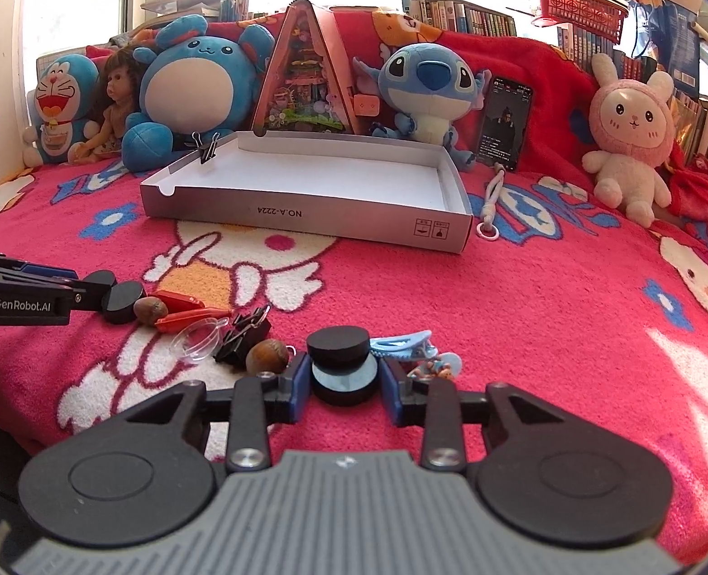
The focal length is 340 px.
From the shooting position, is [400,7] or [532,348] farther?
[400,7]

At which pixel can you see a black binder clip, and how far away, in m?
[242, 334], 0.167 m

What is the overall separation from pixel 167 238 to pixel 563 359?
322 mm

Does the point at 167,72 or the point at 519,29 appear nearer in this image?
the point at 167,72

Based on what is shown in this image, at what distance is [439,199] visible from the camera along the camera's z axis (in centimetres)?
35.3

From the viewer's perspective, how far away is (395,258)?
260 millimetres

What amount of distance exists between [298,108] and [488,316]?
0.433m

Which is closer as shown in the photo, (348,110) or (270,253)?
(270,253)

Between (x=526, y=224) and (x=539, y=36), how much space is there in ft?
1.577

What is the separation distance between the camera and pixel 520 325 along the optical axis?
20.7cm

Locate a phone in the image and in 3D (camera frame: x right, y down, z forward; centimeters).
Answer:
[505, 121], at (26.2, -28.3, 48.5)

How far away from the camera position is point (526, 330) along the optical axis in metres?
0.203

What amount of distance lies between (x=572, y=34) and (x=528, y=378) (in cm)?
64.7

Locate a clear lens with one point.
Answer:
(194, 343)

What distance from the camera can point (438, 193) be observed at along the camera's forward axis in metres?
0.365

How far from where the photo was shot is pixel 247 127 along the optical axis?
50.1cm

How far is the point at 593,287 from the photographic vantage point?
0.246 metres

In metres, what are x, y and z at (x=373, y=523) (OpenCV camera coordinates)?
(0.003, 0.036, 0.042)

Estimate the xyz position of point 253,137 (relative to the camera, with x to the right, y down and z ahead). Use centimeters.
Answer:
(-15.0, -22.4, 45.2)

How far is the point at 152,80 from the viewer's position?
1.262ft
